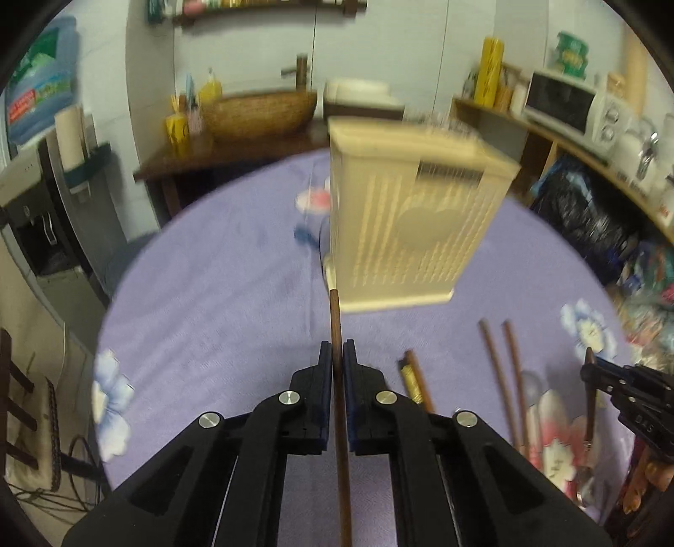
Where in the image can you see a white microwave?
[565,105]

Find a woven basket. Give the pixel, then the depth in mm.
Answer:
(261,112), 567 mm

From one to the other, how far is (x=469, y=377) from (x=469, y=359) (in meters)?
0.02

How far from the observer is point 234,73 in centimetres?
73.4

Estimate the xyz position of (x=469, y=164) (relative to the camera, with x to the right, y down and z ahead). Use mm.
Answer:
(89, -81, 147)

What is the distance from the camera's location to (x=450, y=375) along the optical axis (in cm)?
20.4

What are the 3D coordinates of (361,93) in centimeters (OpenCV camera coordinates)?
(6.1, -49.0, 53.6)

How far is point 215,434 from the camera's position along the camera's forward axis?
54 millimetres

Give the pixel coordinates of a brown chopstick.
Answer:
(337, 336)

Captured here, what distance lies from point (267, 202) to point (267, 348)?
24.6cm

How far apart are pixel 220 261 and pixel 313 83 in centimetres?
99.5

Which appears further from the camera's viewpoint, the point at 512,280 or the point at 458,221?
the point at 512,280

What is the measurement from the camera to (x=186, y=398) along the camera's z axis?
169 mm

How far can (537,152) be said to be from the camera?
0.75 m

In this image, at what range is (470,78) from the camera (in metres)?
0.83

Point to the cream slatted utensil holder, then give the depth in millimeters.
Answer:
[404,219], 178 millimeters

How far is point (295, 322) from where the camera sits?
0.23 m

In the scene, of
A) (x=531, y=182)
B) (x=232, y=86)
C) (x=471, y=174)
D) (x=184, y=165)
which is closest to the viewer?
(x=471, y=174)

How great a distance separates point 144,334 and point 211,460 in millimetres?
226

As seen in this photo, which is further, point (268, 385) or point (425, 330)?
point (425, 330)

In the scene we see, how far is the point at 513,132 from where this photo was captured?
2.707ft
